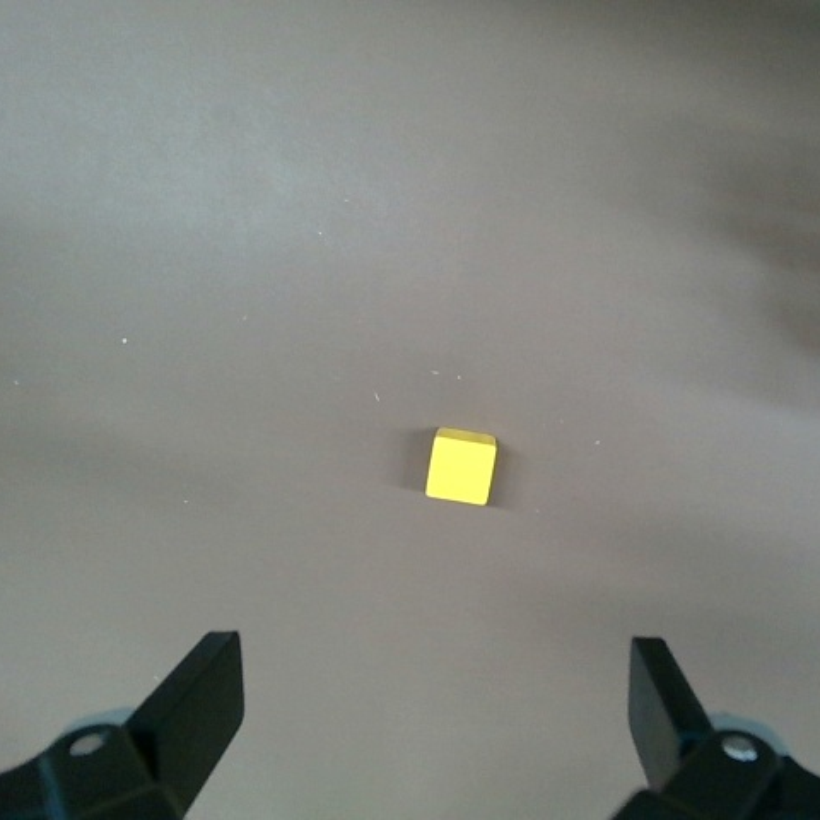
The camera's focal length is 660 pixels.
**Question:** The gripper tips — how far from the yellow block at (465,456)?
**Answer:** approximately 36.0 cm

